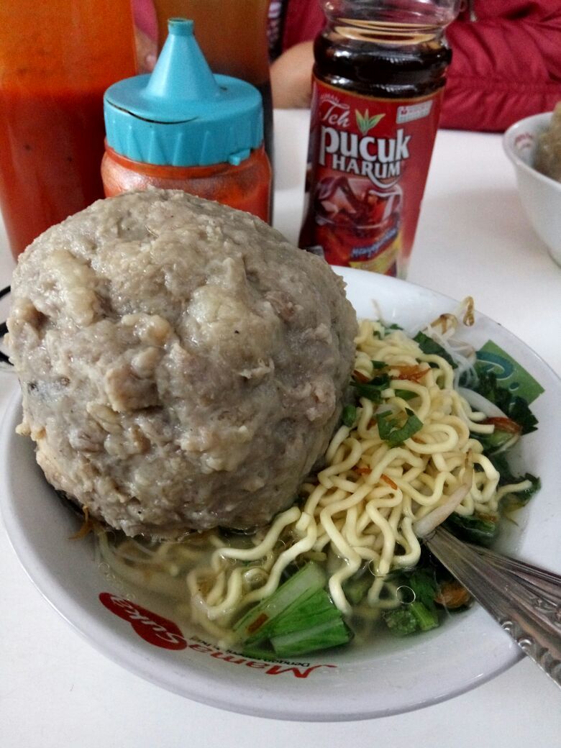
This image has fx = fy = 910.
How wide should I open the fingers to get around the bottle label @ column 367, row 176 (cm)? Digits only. 5.6
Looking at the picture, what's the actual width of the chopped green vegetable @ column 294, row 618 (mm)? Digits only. 25
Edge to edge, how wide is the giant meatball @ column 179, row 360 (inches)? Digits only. 4.4
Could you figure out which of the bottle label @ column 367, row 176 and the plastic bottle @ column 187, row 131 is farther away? bottle label
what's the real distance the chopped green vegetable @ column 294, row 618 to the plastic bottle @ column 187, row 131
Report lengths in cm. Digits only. 18.9
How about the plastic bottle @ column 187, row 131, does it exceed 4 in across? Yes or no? no
